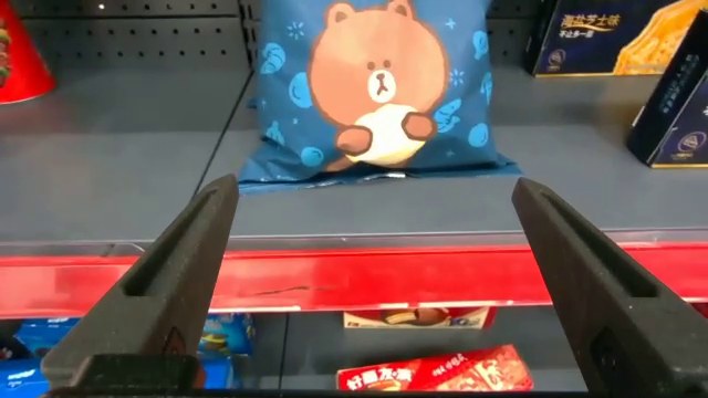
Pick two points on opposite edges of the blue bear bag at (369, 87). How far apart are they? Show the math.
Real size ≈ 16.8 cm
Opposite edges: (258, 96), (491, 78)
Size in the image = √((491 − 258)² + (96 − 78)²) = 234 px
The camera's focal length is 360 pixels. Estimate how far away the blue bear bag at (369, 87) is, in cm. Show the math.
Distance = focal length × real size / size in the image = 360 × 16.8 / 234 = 25.8 cm
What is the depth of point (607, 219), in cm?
24.7
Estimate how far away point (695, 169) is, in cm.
29.3
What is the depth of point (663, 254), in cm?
23.7
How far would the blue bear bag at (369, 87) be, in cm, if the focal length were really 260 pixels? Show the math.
Distance = focal length × real size / size in the image = 260 × 16.8 / 234 = 18.7 cm
